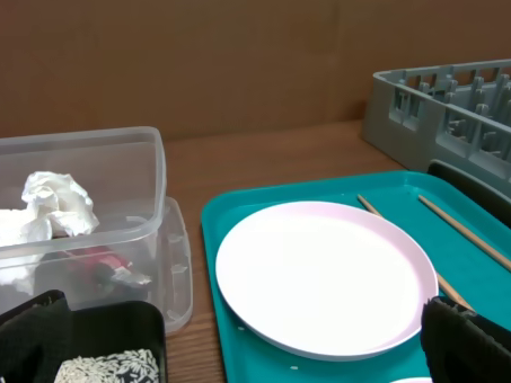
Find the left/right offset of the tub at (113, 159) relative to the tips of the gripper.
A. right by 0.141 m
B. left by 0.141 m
B

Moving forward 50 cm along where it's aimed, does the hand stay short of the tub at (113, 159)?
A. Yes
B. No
B

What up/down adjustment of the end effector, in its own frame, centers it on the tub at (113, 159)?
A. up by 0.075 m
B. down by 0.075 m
B

